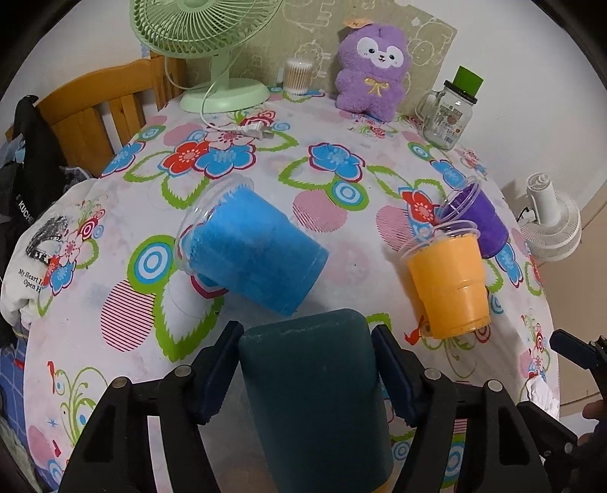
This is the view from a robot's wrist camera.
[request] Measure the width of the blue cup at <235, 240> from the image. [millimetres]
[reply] 58 mm
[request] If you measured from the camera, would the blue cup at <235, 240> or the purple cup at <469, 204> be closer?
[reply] the blue cup
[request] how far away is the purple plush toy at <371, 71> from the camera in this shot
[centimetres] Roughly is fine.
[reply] 30 cm
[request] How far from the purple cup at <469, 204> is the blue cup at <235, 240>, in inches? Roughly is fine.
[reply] 9 in
